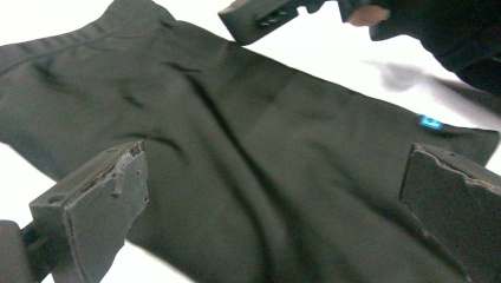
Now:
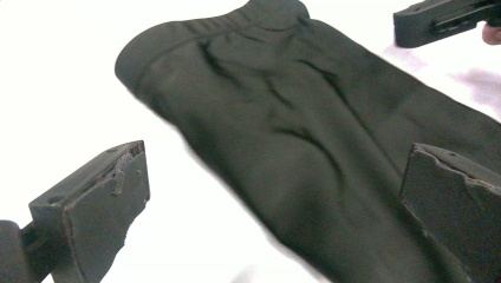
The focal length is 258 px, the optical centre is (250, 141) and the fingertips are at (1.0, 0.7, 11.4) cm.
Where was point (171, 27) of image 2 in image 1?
[3, 51]
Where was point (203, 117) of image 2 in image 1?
[38, 134]
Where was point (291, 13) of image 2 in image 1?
[152, 18]
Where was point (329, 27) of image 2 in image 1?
[194, 27]
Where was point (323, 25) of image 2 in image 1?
[188, 25]
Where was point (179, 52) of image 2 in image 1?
[9, 76]
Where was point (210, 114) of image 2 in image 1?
[45, 131]
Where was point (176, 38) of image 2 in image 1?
[7, 61]
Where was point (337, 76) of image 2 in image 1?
[204, 72]
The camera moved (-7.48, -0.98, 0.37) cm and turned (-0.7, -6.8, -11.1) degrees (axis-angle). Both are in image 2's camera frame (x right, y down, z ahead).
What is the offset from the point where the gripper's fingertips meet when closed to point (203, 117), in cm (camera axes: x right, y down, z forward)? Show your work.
In image 1: (38, 134)
Lens distortion: small
Without the rotation = (38, 134) rotated by (0.7, 6.8, 11.1) degrees = (90, 97)
Parallax in x = 90 − 203 = -113 px
Pixels from centre = 90 − 250 = -160 px
Depth = (focal length × move right − pixels from centre × move ahead) / parallax = (258 × (-7.48) − (-160) × 0.37) / (-113) = (-1929.84 − (-59.2)) / (-113) = -1870.64 / (-113) = 16.6 cm
Right of the camera = (x − centre x) × depth / focal length = (203 − 250) × 16.6 / 258 = -3.0 cm
Down from the camera = (y − centre y) × depth / focal length = (117 − 141) × 16.6 / 258 = -1.5 cm
Offset = (right, down, depth) − fingertips = (-3.0, -1.5, 16.6) − (1.0, 0.7, 11.4) = (-4.0, -2.2, 5.2) cm
If I closed now, would that point be between the fingertips? no
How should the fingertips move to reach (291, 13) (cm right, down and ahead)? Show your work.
In image 1: (152, 18)
Lens distortion: small
Without the rotation = (152, 18) rotated by (0.7, 6.8, 11.1) degrees = (210, 5)
Parallax in x = 210 − 291 = -81 px
Pixels from centre = 210 − 250 = -40 px
Depth = (focal length × move right − pixels from centre × move ahead) / parallax = (258 × (-7.48) − (-40) × 0.37) / (-81) = (-1929.84 − (-14.8)) / (-81) = -1915.04 / (-81) = 23.6 cm
Right of the camera = (x − centre x) × depth / focal length = (291 − 250) × 23.6 / 258 = 3.8 cm
Down from the camera = (y − centre y) × depth / focal length = (13 − 141) × 23.6 / 258 = -11.7 cm
Offset = (right, down, depth) − fingertips = (3.8, -11.7, 23.6) − (1.0, 0.7, 11.4) = (2.8, -12.4, 12.2) cm
If I closed now, would that point be between the fingertips? no
